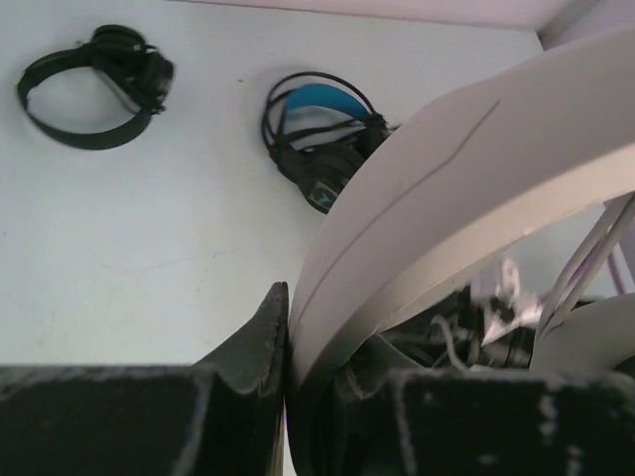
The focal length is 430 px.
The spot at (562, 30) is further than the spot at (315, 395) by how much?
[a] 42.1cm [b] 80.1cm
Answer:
b
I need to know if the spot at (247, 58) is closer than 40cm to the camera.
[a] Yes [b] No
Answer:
b
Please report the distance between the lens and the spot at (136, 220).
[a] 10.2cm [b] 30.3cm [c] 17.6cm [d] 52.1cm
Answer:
d
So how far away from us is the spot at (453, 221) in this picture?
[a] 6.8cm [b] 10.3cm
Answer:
a
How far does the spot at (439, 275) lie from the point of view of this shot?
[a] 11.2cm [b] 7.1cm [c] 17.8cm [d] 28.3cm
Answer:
b
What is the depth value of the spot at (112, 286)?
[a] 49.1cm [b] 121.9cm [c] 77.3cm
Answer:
a
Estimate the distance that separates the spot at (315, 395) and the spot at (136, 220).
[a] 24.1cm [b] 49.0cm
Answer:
b
